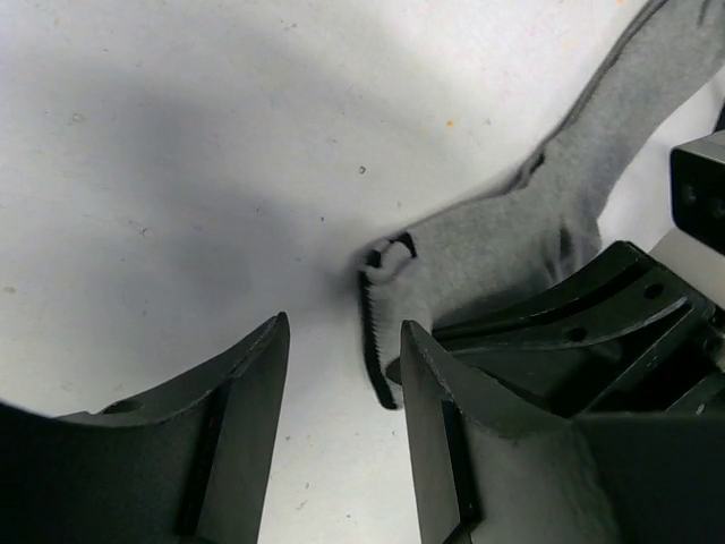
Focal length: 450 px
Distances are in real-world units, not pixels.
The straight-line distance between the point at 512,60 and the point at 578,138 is 3 in.
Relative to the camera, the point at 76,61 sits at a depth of 4 in.
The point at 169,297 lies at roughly 6 in from the camera.
